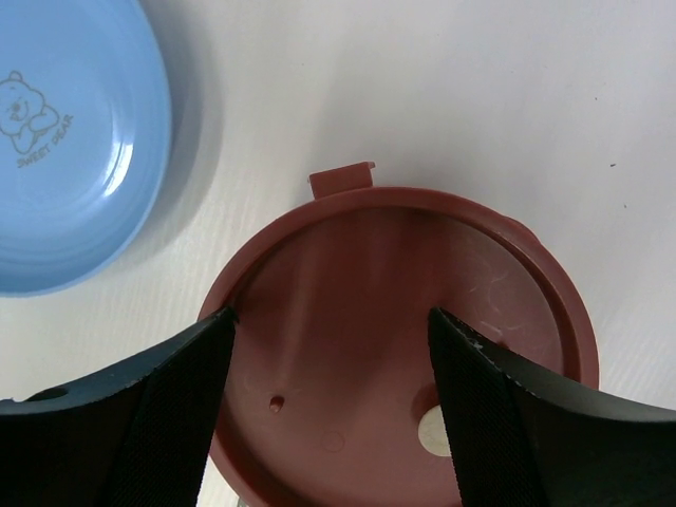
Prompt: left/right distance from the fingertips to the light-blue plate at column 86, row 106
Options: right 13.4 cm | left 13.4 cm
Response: left 13.4 cm

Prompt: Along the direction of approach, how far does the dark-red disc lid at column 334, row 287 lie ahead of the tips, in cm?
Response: 1.1 cm.

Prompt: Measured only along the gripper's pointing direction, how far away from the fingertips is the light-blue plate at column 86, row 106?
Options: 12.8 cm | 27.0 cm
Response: 12.8 cm

